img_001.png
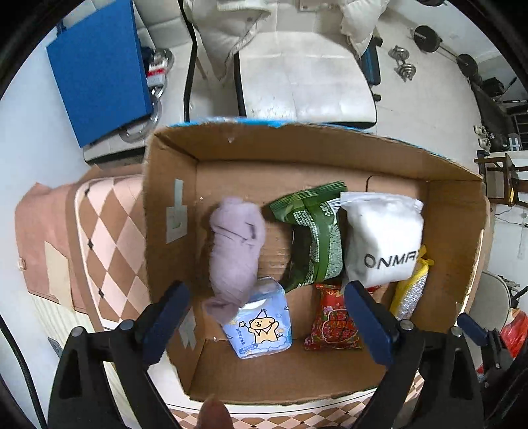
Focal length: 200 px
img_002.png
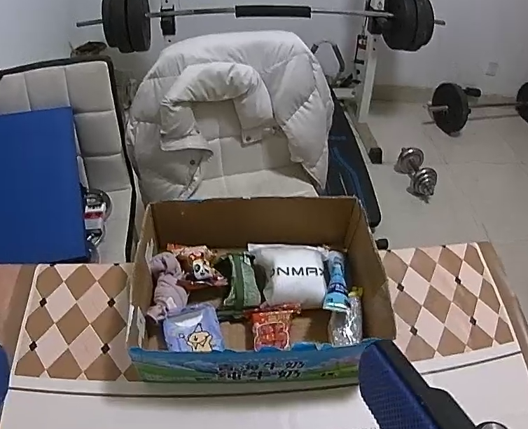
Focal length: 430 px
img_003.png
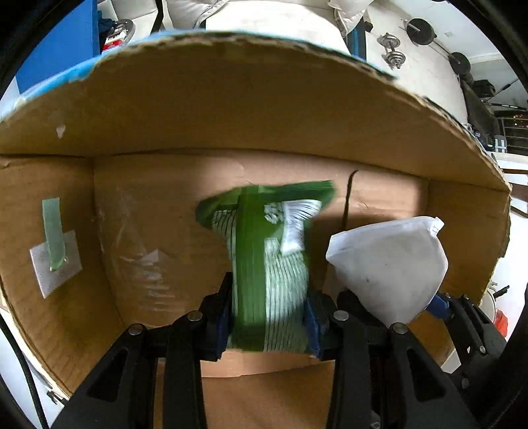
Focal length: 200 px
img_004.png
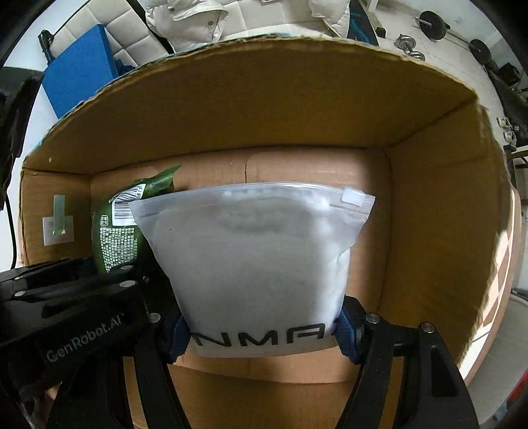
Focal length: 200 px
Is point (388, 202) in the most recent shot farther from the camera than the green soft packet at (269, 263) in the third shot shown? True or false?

true

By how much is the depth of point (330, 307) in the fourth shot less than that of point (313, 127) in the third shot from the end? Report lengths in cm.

113.4

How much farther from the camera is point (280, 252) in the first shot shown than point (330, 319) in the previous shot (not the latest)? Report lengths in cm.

17.8

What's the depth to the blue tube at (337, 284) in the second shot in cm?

61.6

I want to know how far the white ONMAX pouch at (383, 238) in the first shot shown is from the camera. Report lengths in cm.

18.2

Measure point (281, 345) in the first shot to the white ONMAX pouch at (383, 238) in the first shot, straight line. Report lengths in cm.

18.6

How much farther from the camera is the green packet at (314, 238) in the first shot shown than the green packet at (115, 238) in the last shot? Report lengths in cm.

9.5

